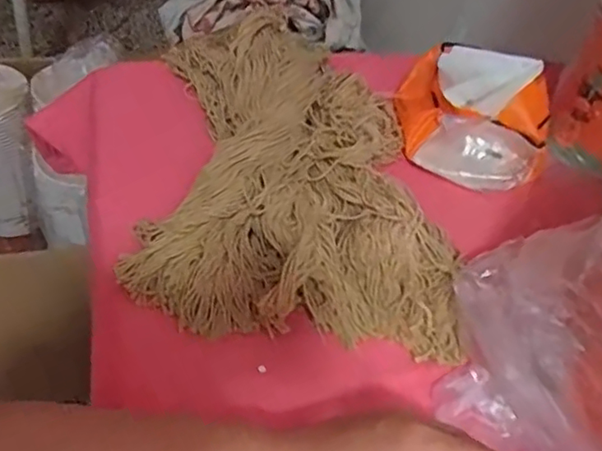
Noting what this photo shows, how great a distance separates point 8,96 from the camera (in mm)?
970

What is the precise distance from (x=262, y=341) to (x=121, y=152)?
306 mm

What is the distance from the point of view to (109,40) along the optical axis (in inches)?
40.15

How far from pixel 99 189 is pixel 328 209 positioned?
11.51 inches

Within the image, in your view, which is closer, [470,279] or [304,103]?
[470,279]

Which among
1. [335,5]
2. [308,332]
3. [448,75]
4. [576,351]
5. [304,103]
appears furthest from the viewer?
[335,5]

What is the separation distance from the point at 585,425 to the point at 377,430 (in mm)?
141

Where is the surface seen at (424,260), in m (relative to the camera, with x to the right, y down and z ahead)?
(0.094, 0.027, 0.471)

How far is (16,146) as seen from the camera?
98.9 centimetres

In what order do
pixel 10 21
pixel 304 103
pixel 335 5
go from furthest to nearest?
pixel 10 21
pixel 335 5
pixel 304 103

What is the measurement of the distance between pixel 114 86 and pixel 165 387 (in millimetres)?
352

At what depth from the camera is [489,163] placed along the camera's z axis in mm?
552

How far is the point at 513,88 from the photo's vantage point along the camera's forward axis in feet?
1.752

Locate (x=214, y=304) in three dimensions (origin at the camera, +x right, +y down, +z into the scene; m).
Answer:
(-0.062, 0.056, 0.403)

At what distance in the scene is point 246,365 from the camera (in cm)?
38.7

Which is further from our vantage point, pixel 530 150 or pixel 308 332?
pixel 530 150

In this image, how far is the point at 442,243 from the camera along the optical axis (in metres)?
0.481

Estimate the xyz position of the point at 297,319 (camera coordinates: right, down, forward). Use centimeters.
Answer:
(-0.4, 6.7, 41.5)

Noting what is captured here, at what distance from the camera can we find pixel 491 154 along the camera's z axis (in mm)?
550

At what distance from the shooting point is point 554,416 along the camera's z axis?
1.217 feet

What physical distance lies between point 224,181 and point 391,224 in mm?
131

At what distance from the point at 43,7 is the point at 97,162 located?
170.4cm

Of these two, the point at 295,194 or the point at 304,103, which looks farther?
the point at 304,103
